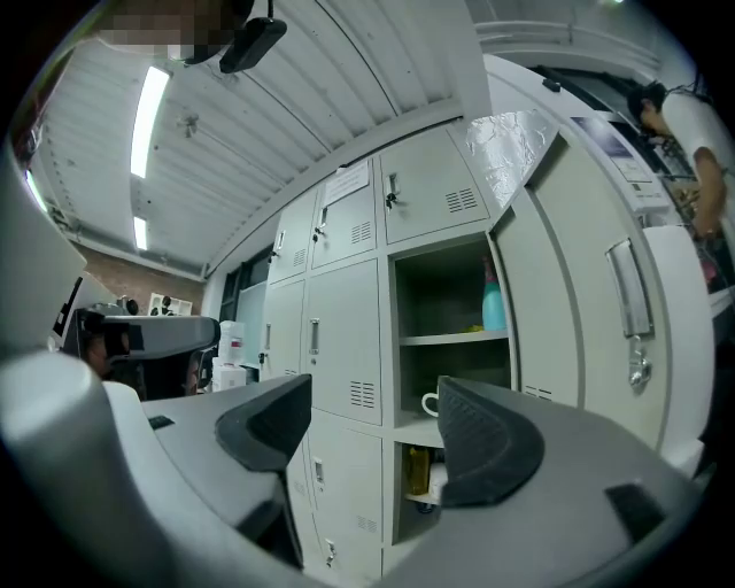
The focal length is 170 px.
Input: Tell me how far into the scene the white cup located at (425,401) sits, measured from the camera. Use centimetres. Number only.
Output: 36.5
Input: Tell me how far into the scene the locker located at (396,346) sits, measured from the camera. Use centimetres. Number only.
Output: 39.4
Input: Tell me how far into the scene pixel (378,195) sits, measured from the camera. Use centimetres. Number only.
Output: 51.6
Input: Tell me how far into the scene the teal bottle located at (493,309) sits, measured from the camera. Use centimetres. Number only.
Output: 39.0
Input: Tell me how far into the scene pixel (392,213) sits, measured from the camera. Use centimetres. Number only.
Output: 47.2
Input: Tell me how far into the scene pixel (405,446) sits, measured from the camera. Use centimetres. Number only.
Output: 33.2
